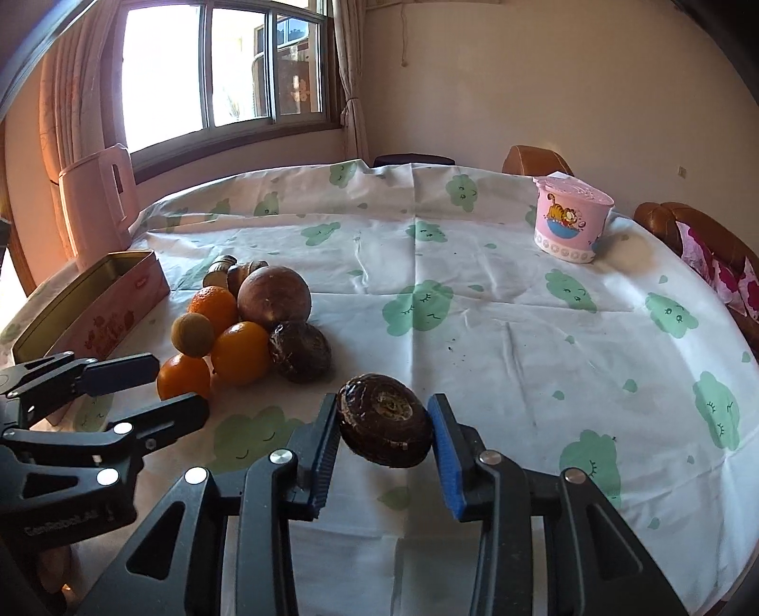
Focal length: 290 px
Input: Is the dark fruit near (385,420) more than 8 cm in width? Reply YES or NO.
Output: NO
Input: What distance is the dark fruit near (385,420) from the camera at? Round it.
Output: 10 cm
